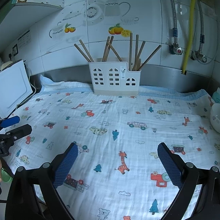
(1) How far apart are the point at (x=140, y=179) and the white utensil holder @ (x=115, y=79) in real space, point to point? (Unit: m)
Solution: 0.330
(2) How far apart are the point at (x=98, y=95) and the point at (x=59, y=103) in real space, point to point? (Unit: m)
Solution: 0.171
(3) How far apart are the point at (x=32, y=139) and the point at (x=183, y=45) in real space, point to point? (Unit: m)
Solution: 0.697
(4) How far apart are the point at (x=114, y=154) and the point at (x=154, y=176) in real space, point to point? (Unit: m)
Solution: 0.101
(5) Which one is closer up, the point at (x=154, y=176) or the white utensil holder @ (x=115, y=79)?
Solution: point at (x=154, y=176)
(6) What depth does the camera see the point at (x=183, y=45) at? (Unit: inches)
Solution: 12.3
